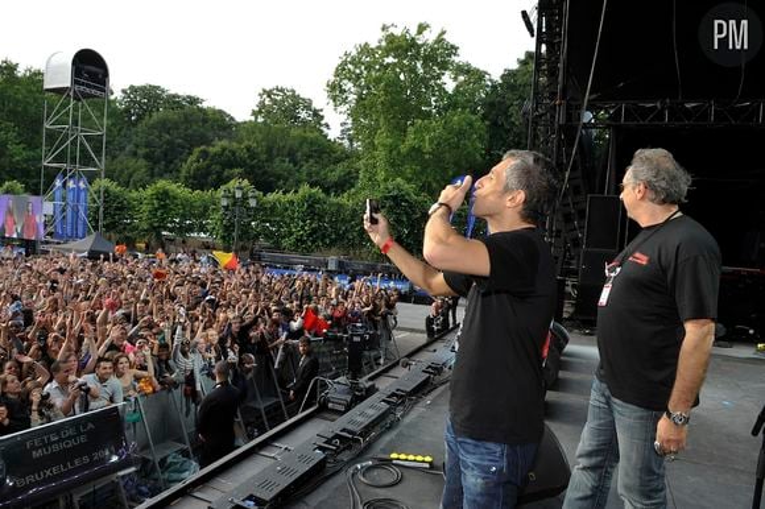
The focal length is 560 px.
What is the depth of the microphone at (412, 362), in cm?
640.2
